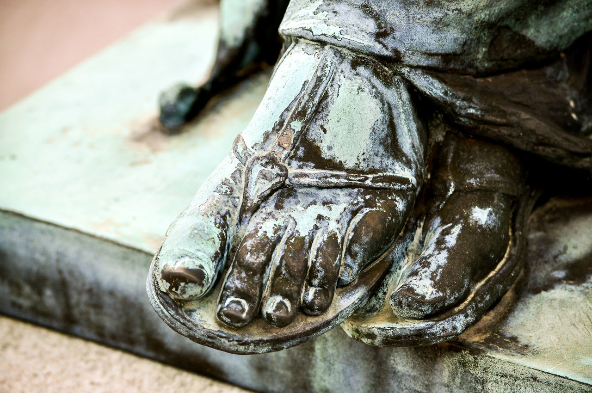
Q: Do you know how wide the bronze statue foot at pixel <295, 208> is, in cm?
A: roughly 10.1 cm
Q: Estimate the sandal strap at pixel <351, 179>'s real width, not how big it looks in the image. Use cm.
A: About 0.7 cm.
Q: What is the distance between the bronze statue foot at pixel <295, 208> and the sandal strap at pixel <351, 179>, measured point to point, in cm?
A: About 3.4 cm apart.
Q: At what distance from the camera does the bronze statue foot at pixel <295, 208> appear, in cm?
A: Somewhere near 47.3 cm.
